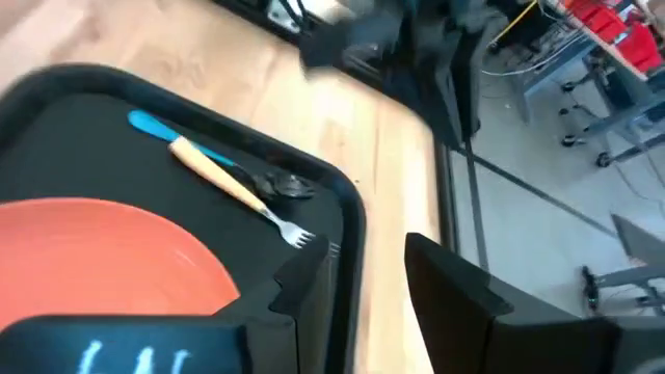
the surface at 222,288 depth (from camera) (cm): 28.1
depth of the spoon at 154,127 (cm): 33.9
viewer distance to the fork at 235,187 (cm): 34.9
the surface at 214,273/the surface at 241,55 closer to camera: surface at 214,273
